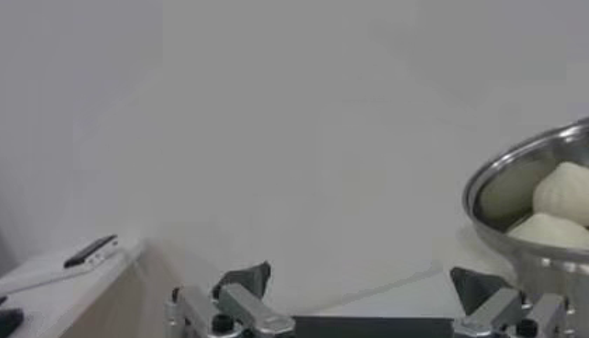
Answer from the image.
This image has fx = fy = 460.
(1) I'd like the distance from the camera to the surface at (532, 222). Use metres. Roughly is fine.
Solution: 0.36 metres
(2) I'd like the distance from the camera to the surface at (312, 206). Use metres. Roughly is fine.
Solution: 0.69 metres
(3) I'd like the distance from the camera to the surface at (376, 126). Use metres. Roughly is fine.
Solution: 0.66 metres
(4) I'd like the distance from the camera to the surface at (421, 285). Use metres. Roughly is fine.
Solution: 0.68 metres
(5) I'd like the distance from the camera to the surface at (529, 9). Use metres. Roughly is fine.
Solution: 0.60 metres
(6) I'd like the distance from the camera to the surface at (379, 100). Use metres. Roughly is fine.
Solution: 0.65 metres
